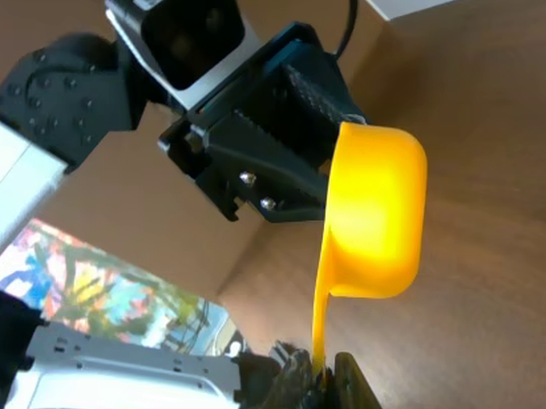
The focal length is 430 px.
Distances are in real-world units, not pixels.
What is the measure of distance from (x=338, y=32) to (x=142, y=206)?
0.604m

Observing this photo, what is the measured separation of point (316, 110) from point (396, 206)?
99 mm

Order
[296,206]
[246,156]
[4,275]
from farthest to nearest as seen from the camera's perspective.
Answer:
[4,275], [296,206], [246,156]

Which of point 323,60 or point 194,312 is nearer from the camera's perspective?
point 323,60

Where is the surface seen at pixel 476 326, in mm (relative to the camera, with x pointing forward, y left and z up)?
(446, -223, -134)

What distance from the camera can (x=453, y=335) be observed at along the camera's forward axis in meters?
0.464

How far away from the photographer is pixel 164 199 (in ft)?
3.195

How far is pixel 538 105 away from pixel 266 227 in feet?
2.082

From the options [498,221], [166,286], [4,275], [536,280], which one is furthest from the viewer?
[166,286]

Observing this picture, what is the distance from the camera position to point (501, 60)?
638 millimetres

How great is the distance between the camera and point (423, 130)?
71.1 cm

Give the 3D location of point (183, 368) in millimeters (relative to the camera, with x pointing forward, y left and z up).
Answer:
(442, 88, -165)

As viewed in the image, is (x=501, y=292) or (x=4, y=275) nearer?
(x=501, y=292)

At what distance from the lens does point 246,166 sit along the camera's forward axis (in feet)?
0.655

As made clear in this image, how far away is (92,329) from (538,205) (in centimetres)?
260.9

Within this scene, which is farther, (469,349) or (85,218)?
(85,218)

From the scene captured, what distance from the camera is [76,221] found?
3.036 feet

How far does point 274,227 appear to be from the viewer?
0.979 m

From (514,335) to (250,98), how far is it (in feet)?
1.208

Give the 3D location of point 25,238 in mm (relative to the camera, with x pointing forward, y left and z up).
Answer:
(2381, 1256, -177)

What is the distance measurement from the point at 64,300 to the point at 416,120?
7.683 ft

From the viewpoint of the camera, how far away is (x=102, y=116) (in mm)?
286

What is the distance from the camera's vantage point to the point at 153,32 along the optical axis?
170 mm
